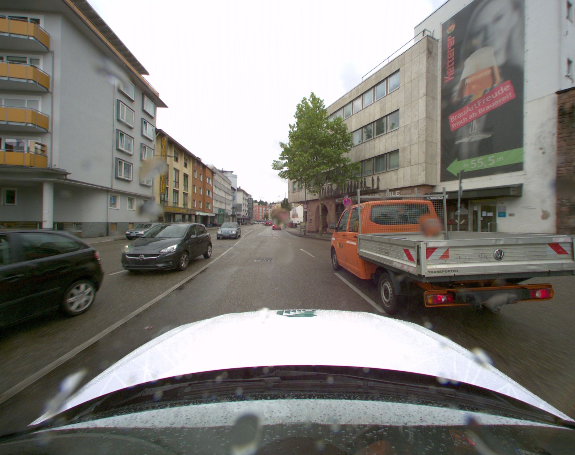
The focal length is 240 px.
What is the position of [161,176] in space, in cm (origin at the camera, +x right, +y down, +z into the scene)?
(-1612, -645, 3125)

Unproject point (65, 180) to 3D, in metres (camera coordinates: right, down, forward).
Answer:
(-15.71, -3.30, 17.45)

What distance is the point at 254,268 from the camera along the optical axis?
7805mm

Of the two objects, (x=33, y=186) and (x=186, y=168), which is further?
(x=186, y=168)

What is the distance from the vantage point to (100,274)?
14.9 ft

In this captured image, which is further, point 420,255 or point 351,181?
point 351,181

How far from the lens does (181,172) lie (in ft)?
128

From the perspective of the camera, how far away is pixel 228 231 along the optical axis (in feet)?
67.3

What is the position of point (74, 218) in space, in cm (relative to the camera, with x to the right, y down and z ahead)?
(-1802, -81, 2096)

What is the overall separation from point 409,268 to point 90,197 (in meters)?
26.1

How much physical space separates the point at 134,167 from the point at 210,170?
95.0 feet

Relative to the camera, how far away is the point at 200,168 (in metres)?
48.5

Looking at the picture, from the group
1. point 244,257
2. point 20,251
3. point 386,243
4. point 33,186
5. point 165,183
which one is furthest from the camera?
point 165,183

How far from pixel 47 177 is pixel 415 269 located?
76.6 feet

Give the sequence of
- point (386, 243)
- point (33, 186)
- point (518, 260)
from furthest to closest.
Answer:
point (33, 186), point (386, 243), point (518, 260)

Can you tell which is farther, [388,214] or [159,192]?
[159,192]

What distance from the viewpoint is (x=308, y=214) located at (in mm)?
34349

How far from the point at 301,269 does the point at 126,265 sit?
4902 millimetres

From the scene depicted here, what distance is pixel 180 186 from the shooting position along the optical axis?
128ft

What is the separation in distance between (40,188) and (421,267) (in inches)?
1135

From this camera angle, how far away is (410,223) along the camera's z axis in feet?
15.5

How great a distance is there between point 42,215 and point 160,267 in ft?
72.3

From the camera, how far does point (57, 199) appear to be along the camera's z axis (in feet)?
68.3
